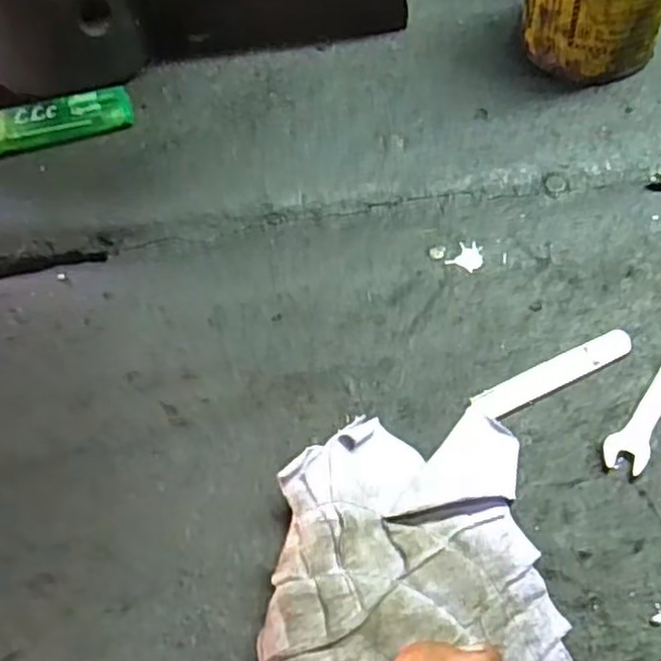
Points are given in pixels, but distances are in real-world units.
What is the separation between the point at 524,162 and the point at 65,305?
0.734ft

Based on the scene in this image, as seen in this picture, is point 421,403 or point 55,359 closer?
point 421,403

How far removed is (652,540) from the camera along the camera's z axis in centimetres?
25.8

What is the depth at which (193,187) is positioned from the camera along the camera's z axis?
14.32 inches

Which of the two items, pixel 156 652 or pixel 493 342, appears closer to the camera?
pixel 156 652

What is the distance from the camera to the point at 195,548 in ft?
0.946

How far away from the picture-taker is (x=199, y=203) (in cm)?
36.0

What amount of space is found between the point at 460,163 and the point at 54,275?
0.197m

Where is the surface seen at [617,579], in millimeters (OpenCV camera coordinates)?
(108, 94, 254)

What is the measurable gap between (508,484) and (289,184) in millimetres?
181

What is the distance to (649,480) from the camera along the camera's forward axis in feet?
0.878

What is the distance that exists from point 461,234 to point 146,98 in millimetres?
182

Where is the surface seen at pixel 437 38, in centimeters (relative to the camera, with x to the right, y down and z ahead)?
(6.1, -16.3, 39.5)

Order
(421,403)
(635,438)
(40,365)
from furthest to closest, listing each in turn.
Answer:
(40,365) > (421,403) > (635,438)

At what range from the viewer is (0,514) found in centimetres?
30.8

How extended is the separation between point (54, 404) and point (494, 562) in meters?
0.194

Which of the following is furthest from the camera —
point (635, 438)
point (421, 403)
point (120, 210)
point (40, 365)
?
point (120, 210)

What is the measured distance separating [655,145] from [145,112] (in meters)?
0.260

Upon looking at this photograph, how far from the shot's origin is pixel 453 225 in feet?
1.092

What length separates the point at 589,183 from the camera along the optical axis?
0.337m

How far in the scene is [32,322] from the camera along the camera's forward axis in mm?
339

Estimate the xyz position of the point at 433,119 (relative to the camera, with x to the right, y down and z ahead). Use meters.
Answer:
(0.054, -0.109, 0.365)
